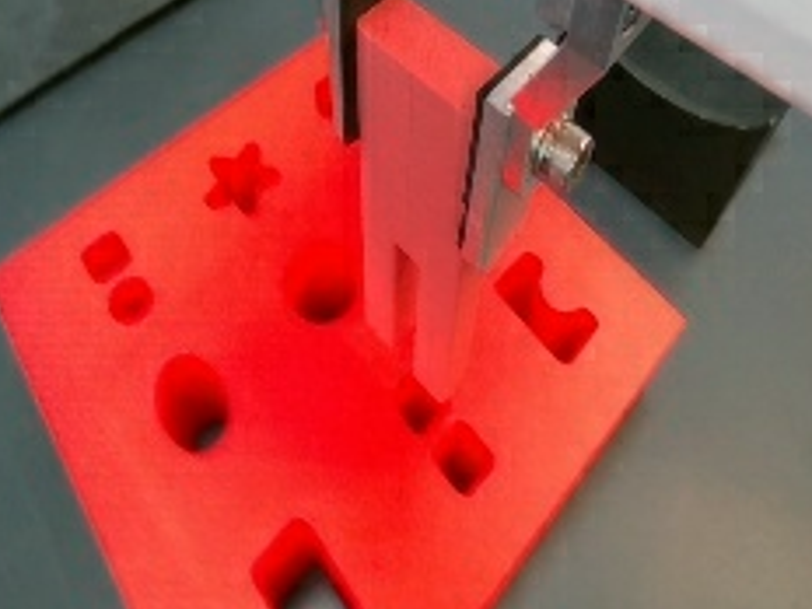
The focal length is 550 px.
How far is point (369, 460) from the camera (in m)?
0.215
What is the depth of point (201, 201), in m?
0.272
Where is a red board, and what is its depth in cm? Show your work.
Location: (183, 460)
Opposite edges: (46, 232), (518, 564)
Apparent size = sqrt((518 - 46)^2 + (564 - 232)^2) = 577 px
Physical size ≈ 24.2 cm
Distance = focal length * physical size / apparent size = 550 * 24.2 / 577 = 23.1 cm
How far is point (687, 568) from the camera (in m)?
0.243
